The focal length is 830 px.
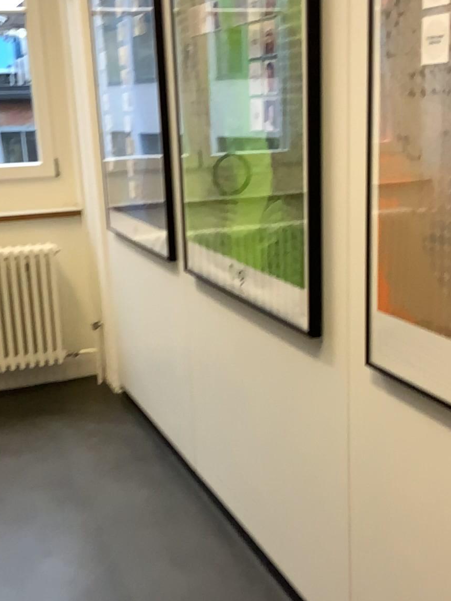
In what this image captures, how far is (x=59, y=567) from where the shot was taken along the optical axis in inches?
101

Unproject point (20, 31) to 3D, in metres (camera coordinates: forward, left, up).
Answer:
(4.05, 0.99, 1.30)

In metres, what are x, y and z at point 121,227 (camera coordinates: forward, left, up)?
(3.23, 0.40, 0.28)

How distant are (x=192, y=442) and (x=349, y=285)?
136 centimetres

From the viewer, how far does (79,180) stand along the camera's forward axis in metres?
4.17

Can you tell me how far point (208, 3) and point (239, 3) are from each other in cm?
24

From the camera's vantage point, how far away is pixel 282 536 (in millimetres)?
2311

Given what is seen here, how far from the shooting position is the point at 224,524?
109 inches

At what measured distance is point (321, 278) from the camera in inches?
69.9

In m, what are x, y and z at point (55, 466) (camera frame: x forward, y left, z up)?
(3.31, 0.68, -0.66)

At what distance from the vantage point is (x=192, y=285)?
8.77 feet

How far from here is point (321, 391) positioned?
6.52 feet

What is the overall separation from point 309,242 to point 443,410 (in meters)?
0.58

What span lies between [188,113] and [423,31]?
1.20 meters

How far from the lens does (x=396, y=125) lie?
149cm

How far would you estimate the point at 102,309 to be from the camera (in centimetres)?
385
